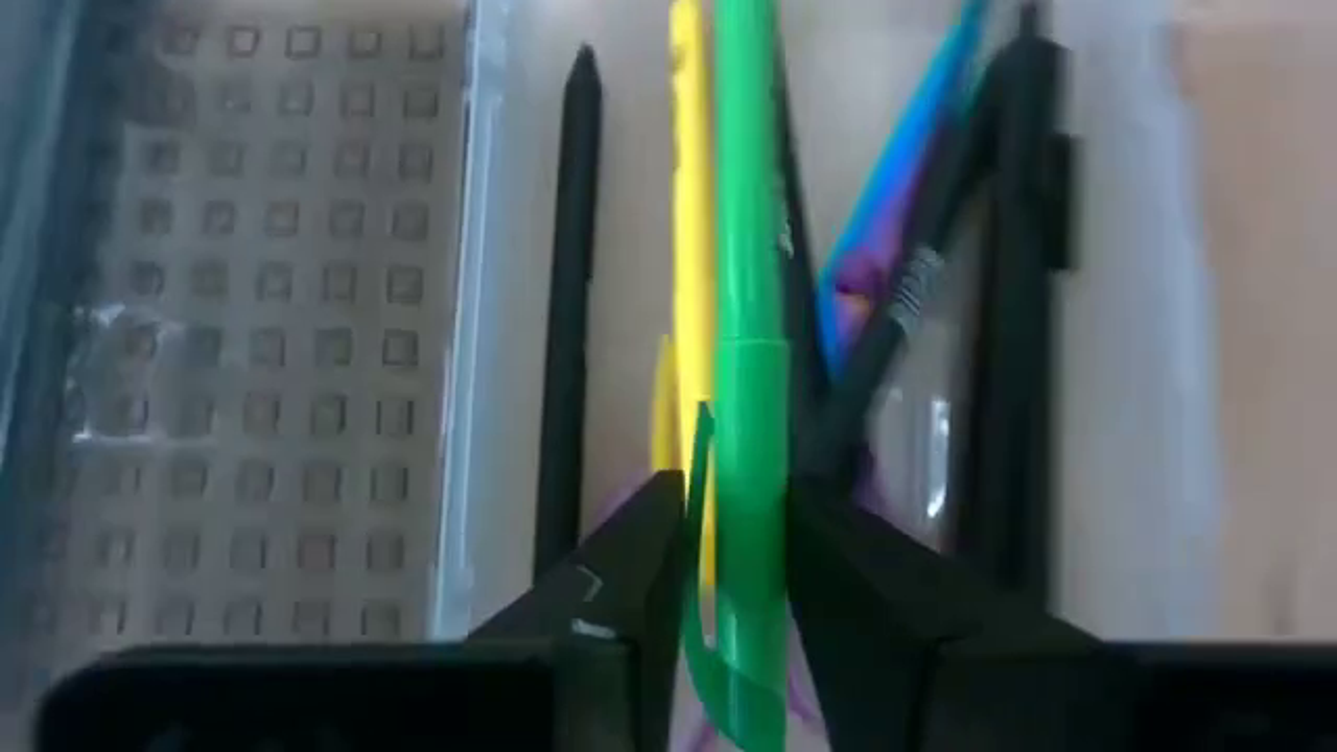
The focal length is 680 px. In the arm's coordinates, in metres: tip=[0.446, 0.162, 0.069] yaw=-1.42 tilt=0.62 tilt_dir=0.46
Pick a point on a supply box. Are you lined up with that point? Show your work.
Supply box: pixel (272, 314)
Going straight down, the gripper lands at: (736, 503)
Offset right in the image ≈ -0.138 m
Offset up in the image ≈ 0.059 m
Image right, in the arm's axes = (cos(yaw), sin(yaw)) = (cos(-1.42), sin(-1.42)) = (0.150, -0.989)
Image up, in the arm's axes = (-sin(yaw), cos(yaw)) = (0.989, 0.150)
Move = offset right × image right + offset up × image up = -0.138 × (0.150, -0.989) + 0.059 × (0.989, 0.150) = (0.038, 0.145) m
Target = tip + move = (0.446, 0.162) + (0.038, 0.145) = (0.484, 0.307) m
Distance to move = √(0.038² + 0.145²) = 0.150 m
Lined up (within 0.02 m)? 0.150 ≥ 0.02, so no
